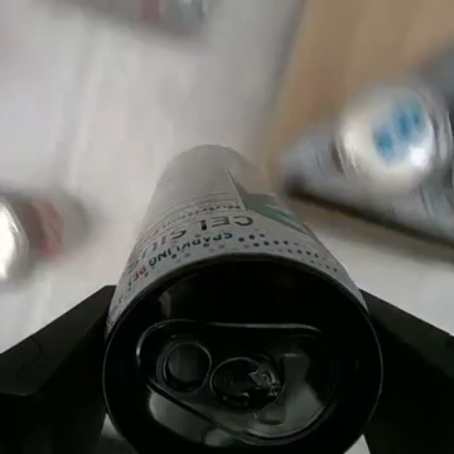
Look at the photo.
1. Which horizontal direction in the camera image points from the slim can seen at <242, 358> toward the silver can seen at <394, 128>: left or right?
a: left
b: right
b
2. To get the silver can seen at <394, 128> sharp after focusing on the slim can seen at <242, 358>, would the focus have to move farther out?
a: no
b: yes
b
3. Would moving the slim can seen at <242, 358> leftward in the camera view bring it horizontally closer to the silver can seen at <394, 128>?
a: yes
b: no
b
